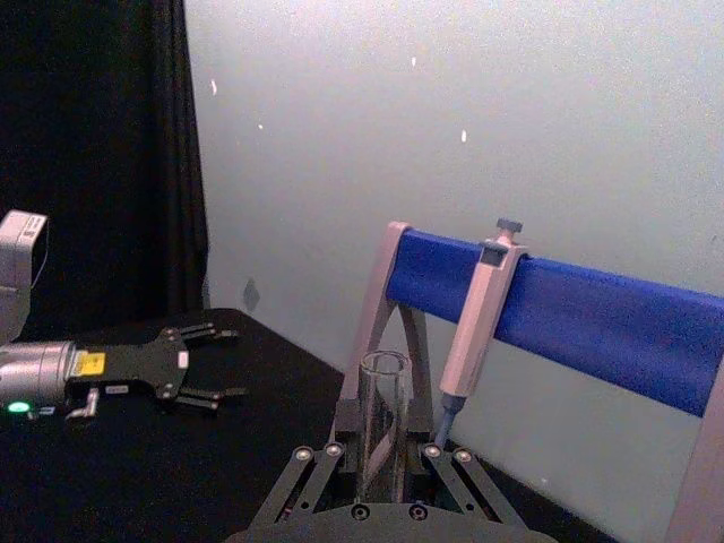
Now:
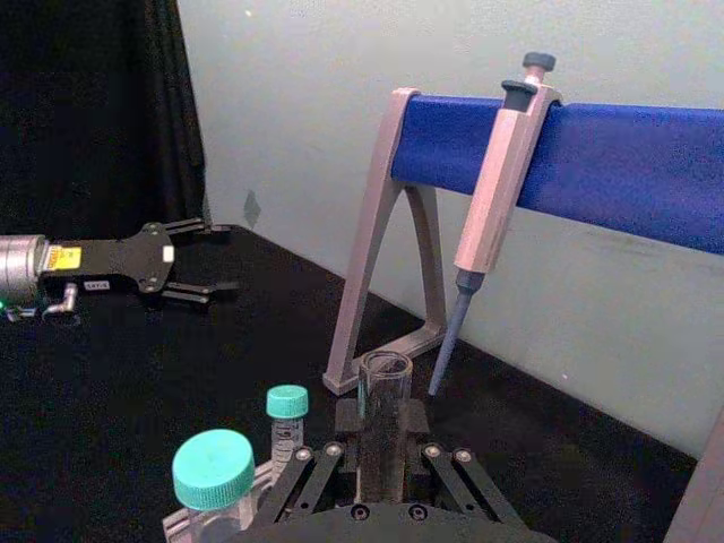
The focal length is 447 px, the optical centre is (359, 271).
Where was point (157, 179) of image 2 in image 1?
[161, 261]
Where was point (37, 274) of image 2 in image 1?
[65, 379]
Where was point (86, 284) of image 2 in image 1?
[107, 388]
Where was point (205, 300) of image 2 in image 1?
[215, 406]
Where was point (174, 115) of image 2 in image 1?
[183, 205]
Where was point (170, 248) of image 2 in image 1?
[184, 354]
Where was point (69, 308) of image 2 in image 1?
[92, 412]
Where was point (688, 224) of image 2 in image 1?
[631, 372]
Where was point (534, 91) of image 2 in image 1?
[505, 251]
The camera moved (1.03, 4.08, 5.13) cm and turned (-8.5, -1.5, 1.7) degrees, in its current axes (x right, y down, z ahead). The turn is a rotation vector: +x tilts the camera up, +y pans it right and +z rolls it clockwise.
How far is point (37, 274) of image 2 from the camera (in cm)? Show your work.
In image 1: (65, 379)
Lens distortion: small
With the camera's turn undone = (65, 379) rotated by (8.5, 1.5, -1.7) degrees = (91, 318)
Shift in x = 91 - 37 = 54 px
Pixels from centre = 91 - 359 = -268 px
Depth = (focal length * move right - pixels from centre * move ahead) / shift = (447 * 1.03 - (-268) * 5.13) / 54 = (460.41 - (-1374.84)) / 54 = 1835.25 / 54 = 34.0 cm
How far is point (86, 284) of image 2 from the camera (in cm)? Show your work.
In image 1: (107, 388)
Lens distortion: small
With the camera's turn undone = (107, 388) rotated by (8.5, 1.5, -1.7) degrees = (131, 325)
Shift in x = 131 - 86 = 45 px
Pixels from centre = 131 - 359 = -228 px
Depth = (focal length * move right - pixels from centre * move ahead) / shift = (447 * 1.03 - (-228) * 5.13) / 45 = (460.41 - (-1169.64)) / 45 = 1630.05 / 45 = 36.2 cm
